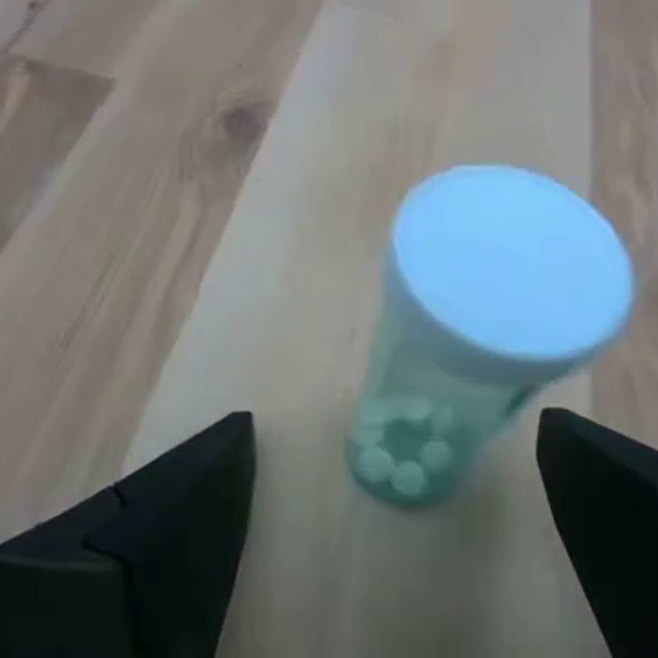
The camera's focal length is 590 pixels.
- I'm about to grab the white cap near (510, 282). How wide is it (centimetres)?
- It measures about 2.6 centimetres.
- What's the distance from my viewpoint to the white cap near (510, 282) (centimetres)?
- 6.0 centimetres or so.
